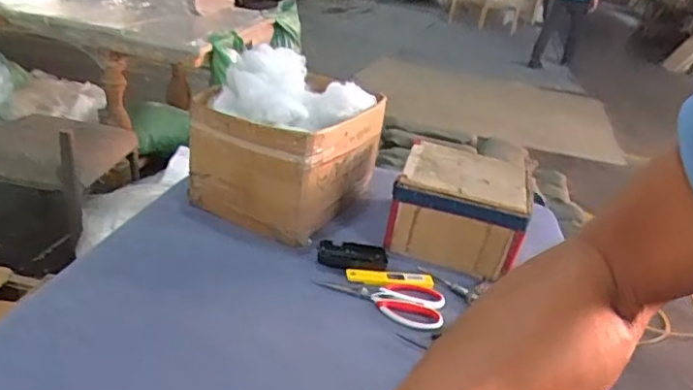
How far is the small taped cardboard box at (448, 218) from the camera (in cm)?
96.9
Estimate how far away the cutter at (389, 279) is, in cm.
87.1
